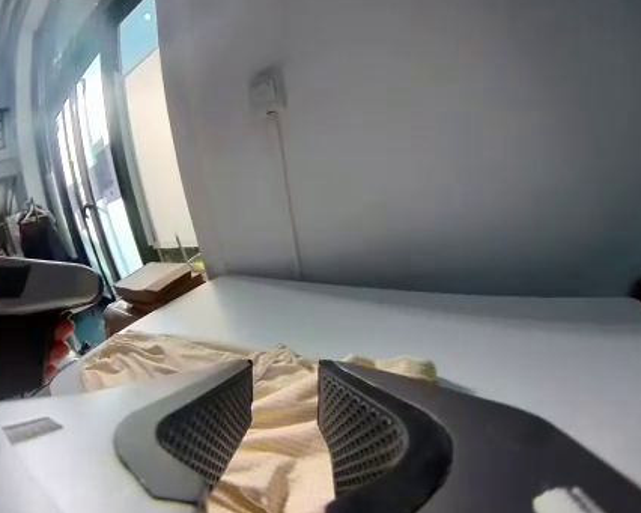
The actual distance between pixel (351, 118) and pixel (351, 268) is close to 37.4 centimeters.
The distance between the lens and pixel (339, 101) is 47.2 centimeters.
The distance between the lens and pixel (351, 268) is 60.8 centimeters.
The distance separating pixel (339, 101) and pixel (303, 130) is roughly 11.2 centimeters.
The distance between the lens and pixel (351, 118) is 48.0 centimeters.
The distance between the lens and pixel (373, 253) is 57.4 centimeters.
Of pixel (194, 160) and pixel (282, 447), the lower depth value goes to pixel (282, 447).
